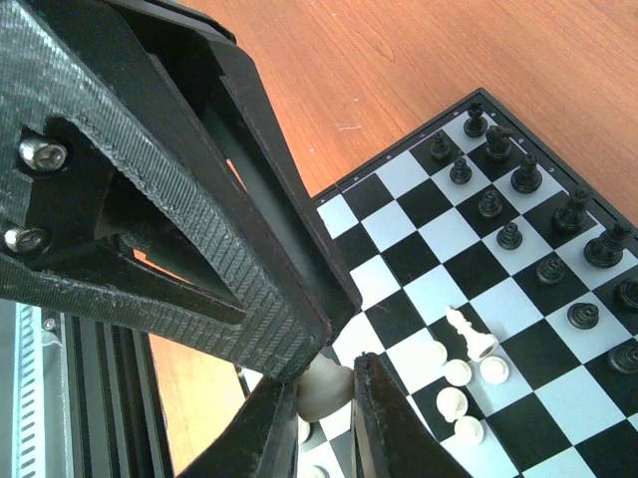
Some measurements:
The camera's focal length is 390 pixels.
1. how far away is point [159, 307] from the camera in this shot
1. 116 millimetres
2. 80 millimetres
2.
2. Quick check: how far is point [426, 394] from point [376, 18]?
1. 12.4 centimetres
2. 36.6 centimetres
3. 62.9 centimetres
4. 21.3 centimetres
2.
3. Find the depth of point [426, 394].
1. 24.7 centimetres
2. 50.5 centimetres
1.
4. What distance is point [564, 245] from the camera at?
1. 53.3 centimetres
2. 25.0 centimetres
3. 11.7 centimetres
2.
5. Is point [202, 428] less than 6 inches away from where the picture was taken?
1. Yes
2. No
2.
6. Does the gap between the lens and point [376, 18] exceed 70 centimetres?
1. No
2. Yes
1.
